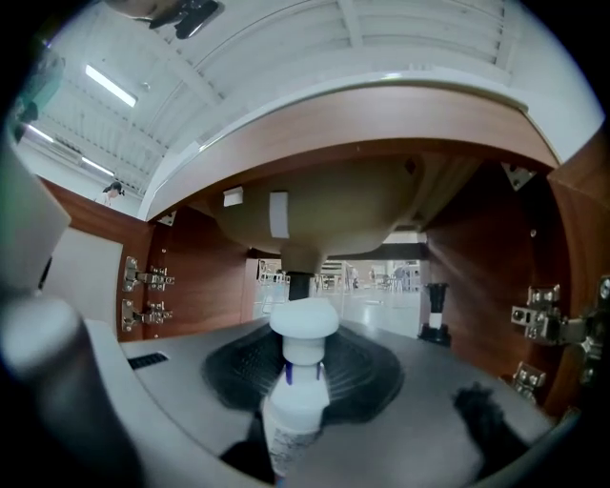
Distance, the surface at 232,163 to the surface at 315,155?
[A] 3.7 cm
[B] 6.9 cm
B
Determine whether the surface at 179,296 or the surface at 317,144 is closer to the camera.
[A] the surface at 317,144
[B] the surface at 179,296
A
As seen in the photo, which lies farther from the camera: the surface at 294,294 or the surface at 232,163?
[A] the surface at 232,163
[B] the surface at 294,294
B
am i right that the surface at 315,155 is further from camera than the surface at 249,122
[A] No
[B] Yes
A
